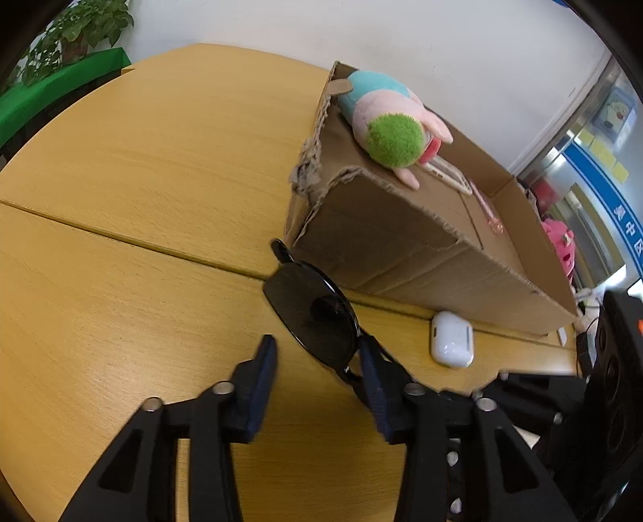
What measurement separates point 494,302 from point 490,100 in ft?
2.97

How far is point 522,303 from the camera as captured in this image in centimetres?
14.9

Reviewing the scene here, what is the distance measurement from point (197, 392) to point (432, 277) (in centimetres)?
13.8

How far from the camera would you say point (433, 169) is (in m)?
0.32

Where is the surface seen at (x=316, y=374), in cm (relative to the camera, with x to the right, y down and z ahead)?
(-0.1, 5.4, 12.9)

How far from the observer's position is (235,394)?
73 millimetres

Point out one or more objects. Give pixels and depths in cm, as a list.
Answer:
- table (141,181): 14.3 cm

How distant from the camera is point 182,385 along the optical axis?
3.93 inches

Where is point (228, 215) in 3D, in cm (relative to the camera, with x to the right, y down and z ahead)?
(-6.2, -4.2, 15.8)

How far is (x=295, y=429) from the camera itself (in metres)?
0.11

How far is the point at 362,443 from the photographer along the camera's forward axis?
116mm

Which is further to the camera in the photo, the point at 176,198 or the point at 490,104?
the point at 490,104

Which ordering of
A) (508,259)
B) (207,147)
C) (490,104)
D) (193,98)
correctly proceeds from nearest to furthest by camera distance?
(207,147) → (193,98) → (508,259) → (490,104)

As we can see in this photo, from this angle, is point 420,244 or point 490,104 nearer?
point 420,244

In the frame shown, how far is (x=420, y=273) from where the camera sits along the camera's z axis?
0.407ft

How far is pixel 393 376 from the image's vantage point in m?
0.09

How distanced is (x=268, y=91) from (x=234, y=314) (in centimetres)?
35.8

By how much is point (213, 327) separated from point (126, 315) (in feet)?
0.17
